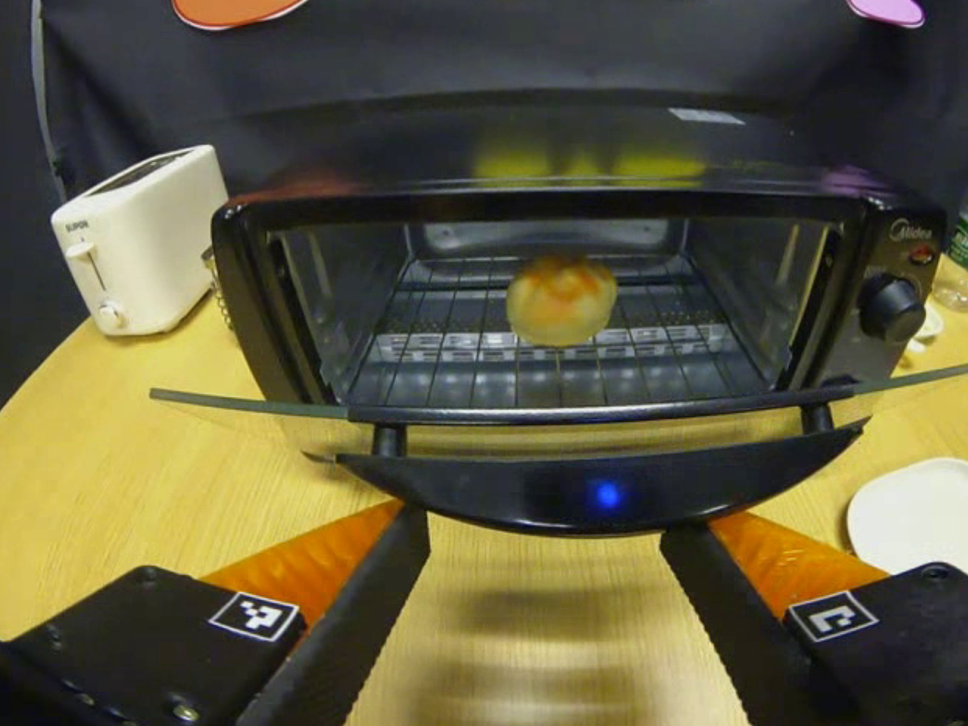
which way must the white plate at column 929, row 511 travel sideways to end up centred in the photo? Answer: left
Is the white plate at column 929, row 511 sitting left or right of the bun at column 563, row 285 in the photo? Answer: right
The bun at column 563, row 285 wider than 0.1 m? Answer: no
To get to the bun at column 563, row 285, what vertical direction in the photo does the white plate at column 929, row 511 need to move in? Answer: up
